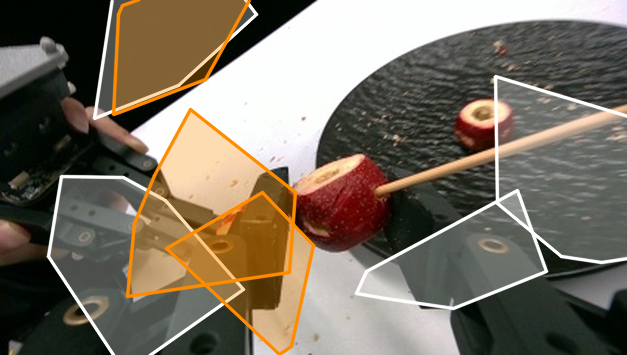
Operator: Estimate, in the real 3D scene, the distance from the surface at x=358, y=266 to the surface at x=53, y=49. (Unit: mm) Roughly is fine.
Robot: approximately 191 millimetres
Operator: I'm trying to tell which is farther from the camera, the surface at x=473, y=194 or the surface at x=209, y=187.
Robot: the surface at x=209, y=187
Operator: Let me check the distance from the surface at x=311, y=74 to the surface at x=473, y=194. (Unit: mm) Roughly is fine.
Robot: approximately 252 millimetres
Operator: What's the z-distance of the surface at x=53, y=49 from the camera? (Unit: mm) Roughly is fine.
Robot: approximately 151 millimetres
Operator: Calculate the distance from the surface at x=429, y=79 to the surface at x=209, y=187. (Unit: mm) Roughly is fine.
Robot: approximately 218 millimetres
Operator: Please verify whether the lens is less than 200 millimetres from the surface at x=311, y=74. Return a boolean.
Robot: false
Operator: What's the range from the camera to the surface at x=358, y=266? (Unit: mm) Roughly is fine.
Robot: approximately 188 millimetres
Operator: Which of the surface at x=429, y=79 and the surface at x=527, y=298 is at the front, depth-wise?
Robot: the surface at x=527, y=298
